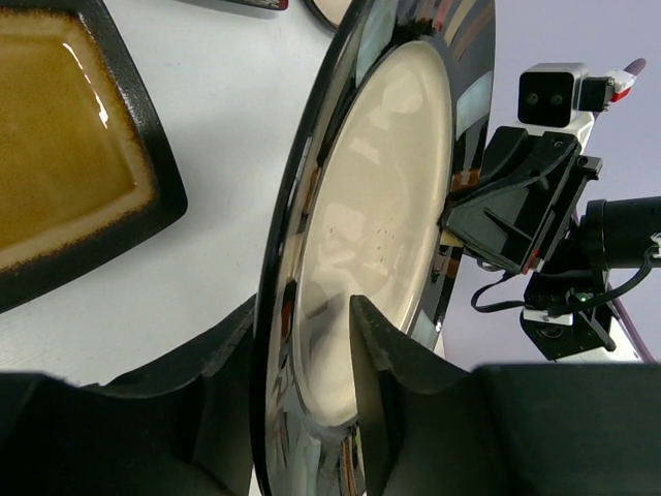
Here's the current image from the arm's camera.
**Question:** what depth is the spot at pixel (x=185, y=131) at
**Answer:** 38.6 centimeters.

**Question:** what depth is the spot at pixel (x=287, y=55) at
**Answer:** 48.8 centimeters.

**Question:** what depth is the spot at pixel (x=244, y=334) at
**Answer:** 10.3 centimeters.

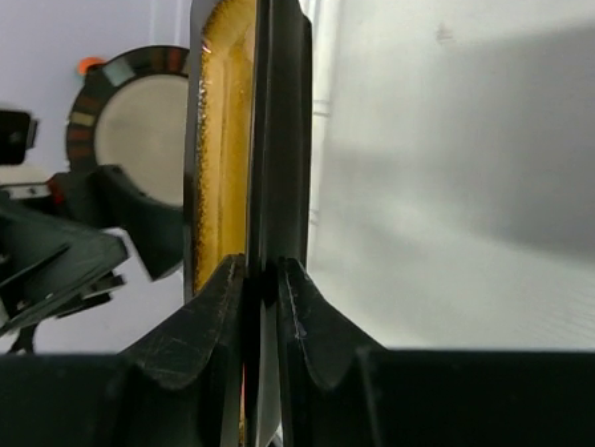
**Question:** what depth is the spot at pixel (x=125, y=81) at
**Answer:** 54.7 centimeters.

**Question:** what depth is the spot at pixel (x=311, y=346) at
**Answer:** 8.3 centimeters.

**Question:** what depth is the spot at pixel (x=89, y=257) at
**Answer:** 27.7 centimeters.

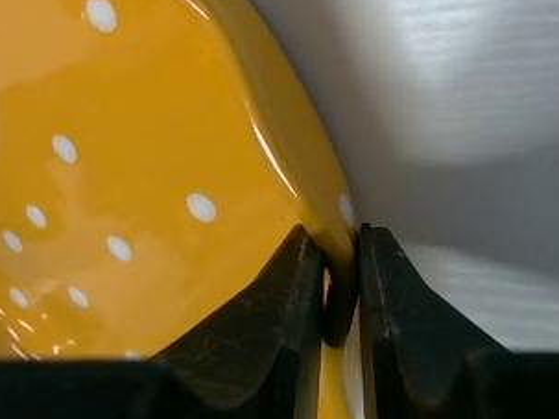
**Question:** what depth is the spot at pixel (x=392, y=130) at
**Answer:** 13.9 centimeters.

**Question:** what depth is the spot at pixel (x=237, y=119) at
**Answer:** 14.6 centimeters.

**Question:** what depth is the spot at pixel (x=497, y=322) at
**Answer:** 15.2 centimeters.

